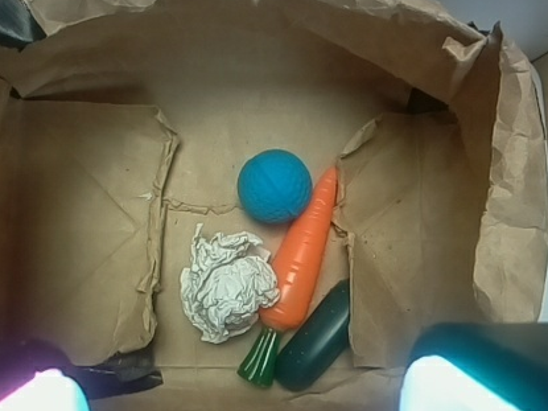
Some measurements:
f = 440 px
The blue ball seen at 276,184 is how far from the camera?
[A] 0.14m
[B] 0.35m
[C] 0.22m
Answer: [C] 0.22m
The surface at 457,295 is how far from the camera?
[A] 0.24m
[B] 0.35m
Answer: [A] 0.24m
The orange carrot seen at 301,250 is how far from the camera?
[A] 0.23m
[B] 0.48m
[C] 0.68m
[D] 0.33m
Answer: [A] 0.23m
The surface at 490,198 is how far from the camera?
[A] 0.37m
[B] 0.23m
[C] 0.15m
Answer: [C] 0.15m
